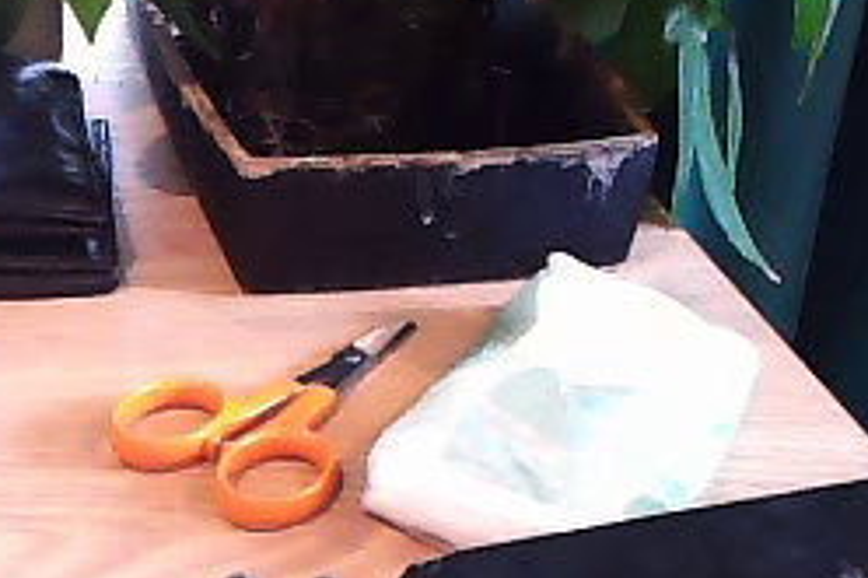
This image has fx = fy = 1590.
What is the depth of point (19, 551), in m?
0.33
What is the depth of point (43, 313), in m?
0.41
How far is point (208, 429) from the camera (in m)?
0.36
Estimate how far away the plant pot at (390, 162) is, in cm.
44.8
